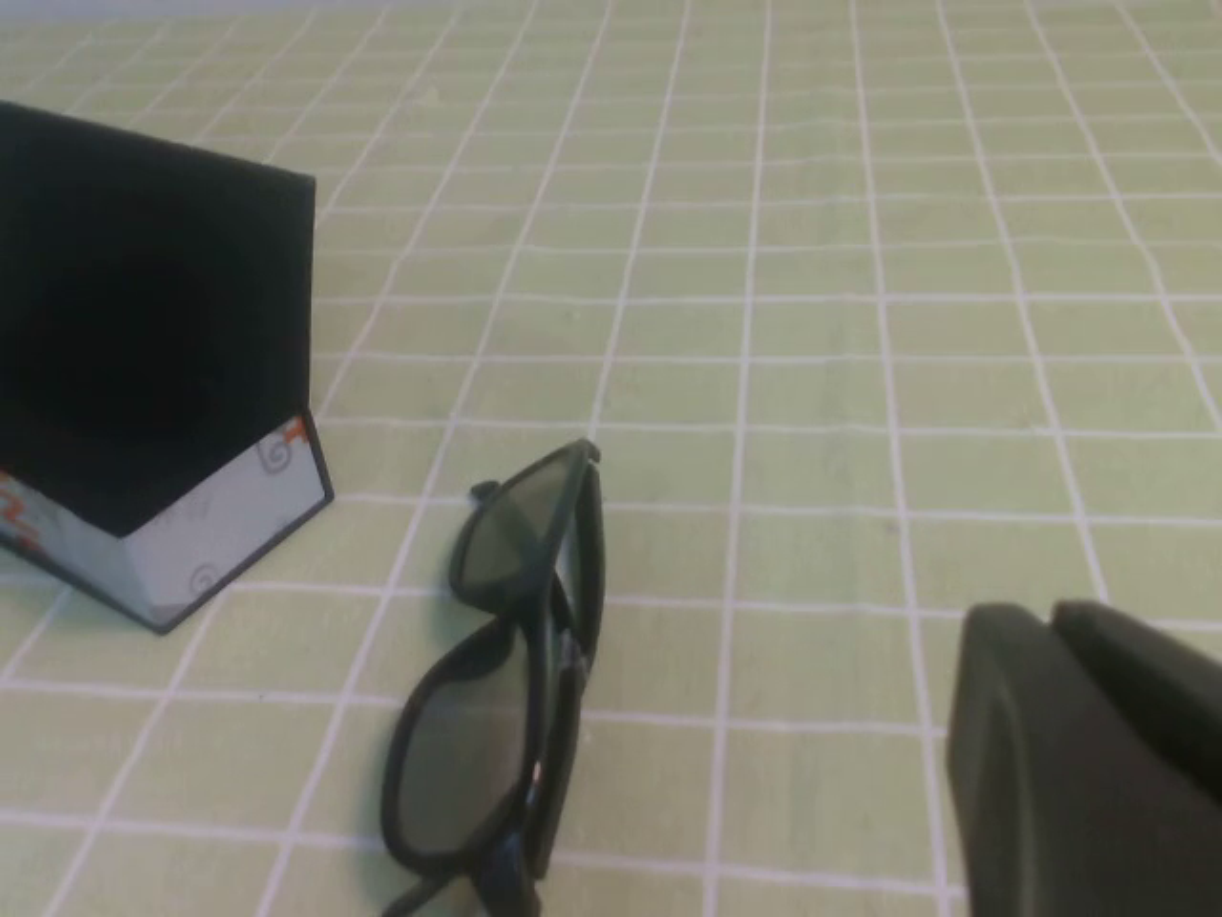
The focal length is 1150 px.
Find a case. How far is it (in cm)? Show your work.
Location: (155, 423)
Opposite edges: (167, 142), (167, 631)
Span in pixels = 631 - 142 = 489 px
True span ≈ 14.3 cm
Depth = focal length · true span / span in pixels = 1150 · 14.3 / 489 = 33.6 cm
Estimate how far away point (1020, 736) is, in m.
0.093
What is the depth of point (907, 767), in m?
0.285
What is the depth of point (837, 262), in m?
0.481
